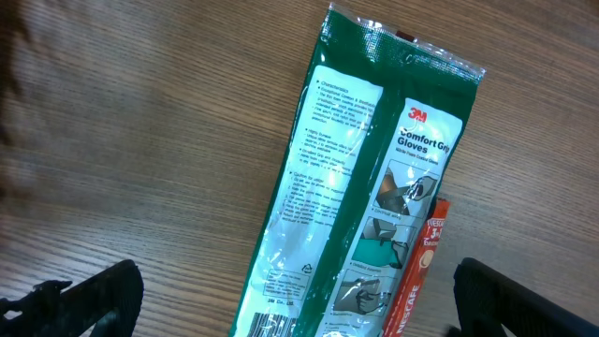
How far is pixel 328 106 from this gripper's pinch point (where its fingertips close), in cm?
15.0

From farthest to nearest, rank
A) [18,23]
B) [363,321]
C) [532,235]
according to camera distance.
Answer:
1. [532,235]
2. [363,321]
3. [18,23]

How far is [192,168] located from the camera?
23.0cm

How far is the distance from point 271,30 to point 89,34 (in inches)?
4.91

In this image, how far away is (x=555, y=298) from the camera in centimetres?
29.8

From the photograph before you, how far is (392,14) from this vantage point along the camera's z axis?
9.06 inches

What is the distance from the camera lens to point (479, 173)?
0.863 ft

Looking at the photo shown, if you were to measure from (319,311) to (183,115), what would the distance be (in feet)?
0.618

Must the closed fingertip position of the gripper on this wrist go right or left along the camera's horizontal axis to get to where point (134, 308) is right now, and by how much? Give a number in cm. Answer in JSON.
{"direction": "left", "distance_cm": 4.9}

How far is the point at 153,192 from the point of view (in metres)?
0.229

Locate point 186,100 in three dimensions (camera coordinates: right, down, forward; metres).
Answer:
(-0.082, -0.050, 0.221)

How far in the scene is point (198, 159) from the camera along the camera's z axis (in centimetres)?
23.0

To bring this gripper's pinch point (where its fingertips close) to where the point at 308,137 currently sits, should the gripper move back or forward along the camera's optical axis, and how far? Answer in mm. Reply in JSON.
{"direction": "forward", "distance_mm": 128}

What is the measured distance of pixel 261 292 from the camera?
239 mm

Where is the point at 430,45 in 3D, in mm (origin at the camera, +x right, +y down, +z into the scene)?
(102, -97, 234)

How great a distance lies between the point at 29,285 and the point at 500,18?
424 mm

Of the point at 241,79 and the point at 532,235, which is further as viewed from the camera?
the point at 532,235

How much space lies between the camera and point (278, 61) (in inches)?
8.85

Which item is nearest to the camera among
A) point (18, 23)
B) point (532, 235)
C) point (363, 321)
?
point (18, 23)

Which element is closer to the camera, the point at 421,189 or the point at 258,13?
the point at 258,13

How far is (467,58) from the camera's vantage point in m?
0.244

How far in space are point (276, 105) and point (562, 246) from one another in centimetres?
30.1

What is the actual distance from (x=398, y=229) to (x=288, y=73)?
150mm

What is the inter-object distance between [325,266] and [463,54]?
20.4cm

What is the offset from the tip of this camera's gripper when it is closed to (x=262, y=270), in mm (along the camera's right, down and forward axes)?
(-28, 44, 141)

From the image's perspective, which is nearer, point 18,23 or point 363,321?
point 18,23

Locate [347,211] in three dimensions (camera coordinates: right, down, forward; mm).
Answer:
(37, 32, 236)
